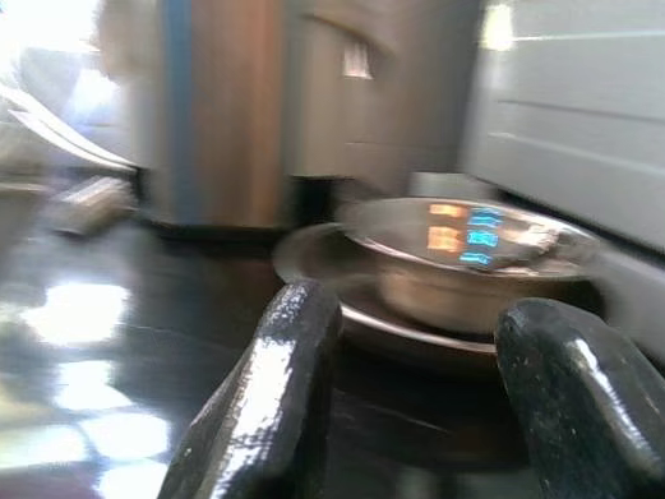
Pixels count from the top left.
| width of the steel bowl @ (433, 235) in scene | 11.3 cm |
